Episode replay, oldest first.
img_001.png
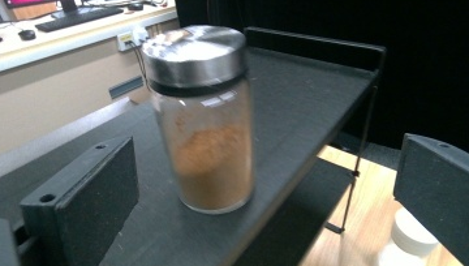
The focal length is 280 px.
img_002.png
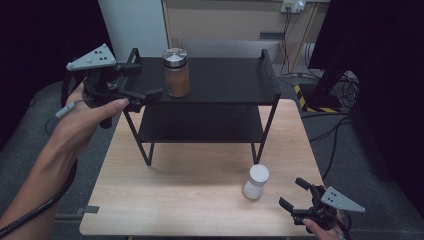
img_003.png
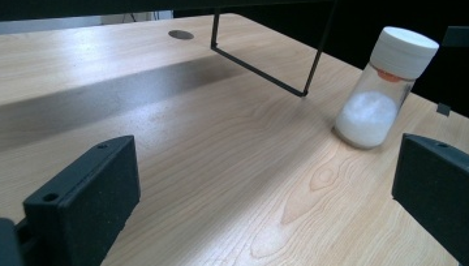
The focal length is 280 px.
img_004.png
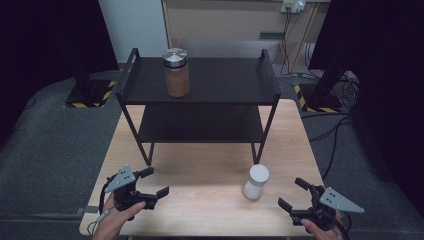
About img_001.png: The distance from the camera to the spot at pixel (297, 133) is 24.8 cm.
